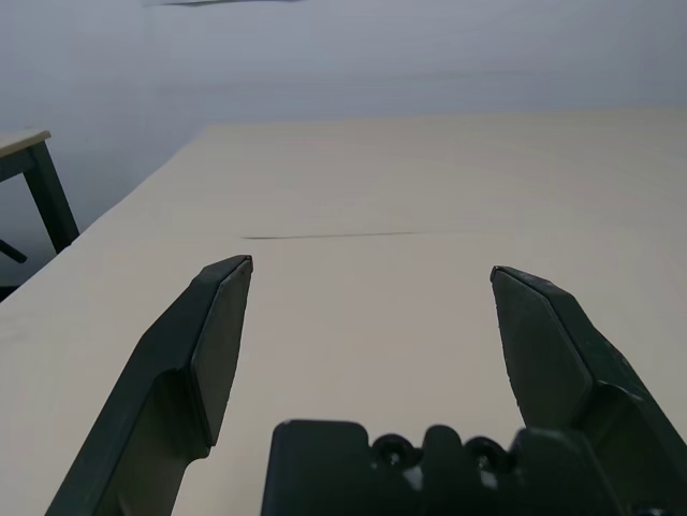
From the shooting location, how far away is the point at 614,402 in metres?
0.073

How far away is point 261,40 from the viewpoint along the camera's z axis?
0.972 meters

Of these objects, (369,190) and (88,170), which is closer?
(369,190)

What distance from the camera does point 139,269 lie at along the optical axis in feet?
1.290

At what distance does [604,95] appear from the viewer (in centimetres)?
88.8

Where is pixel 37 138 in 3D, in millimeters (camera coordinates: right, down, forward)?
(-669, -267, 913)

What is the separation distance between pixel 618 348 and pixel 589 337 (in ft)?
0.704

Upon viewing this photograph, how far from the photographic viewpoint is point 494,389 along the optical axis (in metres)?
0.238

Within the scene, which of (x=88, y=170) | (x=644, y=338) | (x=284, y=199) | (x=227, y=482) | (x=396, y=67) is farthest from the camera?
(x=88, y=170)

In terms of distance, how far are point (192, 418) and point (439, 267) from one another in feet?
0.967

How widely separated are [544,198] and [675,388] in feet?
0.889

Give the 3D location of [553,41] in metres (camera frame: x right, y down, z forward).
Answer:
(0.432, -0.450, 0.859)

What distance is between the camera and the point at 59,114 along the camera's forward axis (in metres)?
1.188

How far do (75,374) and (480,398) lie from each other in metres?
0.253

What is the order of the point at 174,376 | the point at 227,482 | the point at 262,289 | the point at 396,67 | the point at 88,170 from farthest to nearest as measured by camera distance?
1. the point at 88,170
2. the point at 396,67
3. the point at 262,289
4. the point at 227,482
5. the point at 174,376

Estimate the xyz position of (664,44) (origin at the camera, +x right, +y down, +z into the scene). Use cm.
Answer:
(64.4, -43.2, 83.9)

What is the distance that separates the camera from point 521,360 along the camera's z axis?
0.333ft

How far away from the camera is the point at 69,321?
325 mm

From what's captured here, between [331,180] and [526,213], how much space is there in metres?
0.252

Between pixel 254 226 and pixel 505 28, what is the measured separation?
738 mm

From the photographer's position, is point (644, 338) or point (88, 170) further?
point (88, 170)

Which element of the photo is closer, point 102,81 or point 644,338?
point 644,338

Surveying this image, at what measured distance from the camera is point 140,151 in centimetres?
120.1
